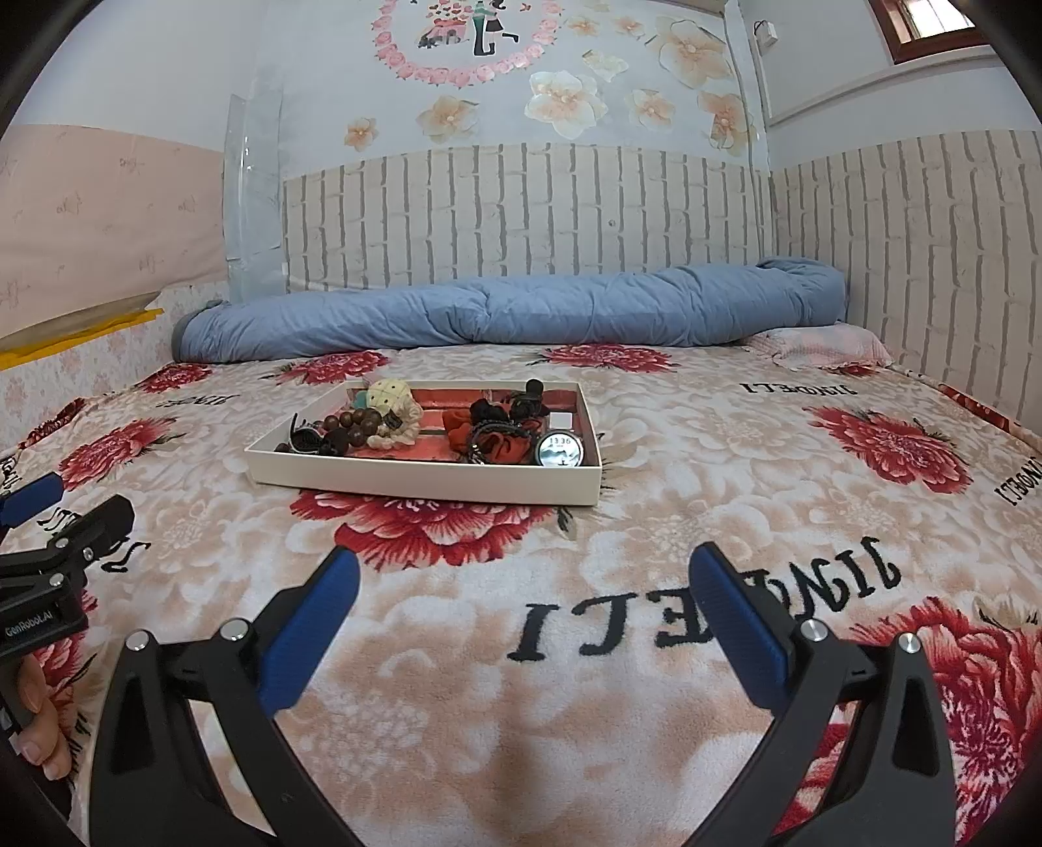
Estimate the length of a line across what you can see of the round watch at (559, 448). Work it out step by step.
Real size: about 4.2 cm
Opposite edges: (535, 448), (583, 448)
Size in the image = 583 - 535 = 48 px
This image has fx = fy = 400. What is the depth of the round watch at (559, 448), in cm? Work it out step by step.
Depth = focal length * real size / size in the image = 400 * 4.2 / 48 = 35.0 cm
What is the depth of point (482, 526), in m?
0.294
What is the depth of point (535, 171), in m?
1.148
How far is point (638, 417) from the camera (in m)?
0.461
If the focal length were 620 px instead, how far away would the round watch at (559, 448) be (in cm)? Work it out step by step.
Depth = focal length * real size / size in the image = 620 * 4.2 / 48 = 54.2 cm
